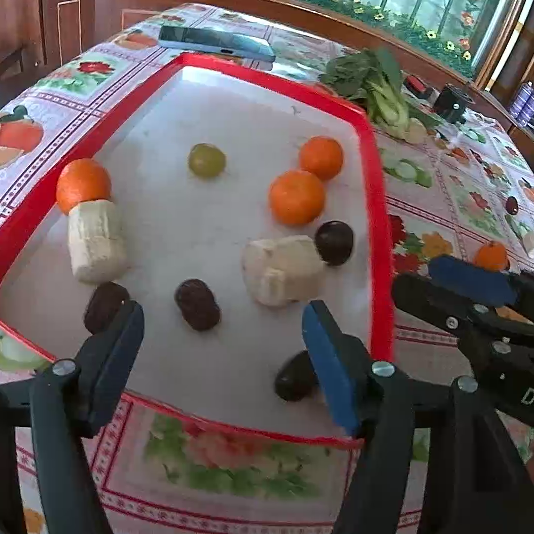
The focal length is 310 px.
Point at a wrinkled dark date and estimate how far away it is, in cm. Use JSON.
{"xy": [198, 304], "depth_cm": 14.2}
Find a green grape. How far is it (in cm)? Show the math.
Location: (207, 161)
Edge pixels: (189, 153), (223, 170)
Size in pixels = √((223 - 189)² + (170 - 153)²) = 38 px
True size ≈ 2.6 cm
Depth = focal length · true size / size in pixels = 310 · 2.6 / 38 = 21.2 cm
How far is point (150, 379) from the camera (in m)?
0.129
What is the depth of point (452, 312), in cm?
9.8
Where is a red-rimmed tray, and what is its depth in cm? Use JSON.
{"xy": [377, 200], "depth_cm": 20.5}
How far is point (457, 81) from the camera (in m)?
0.990
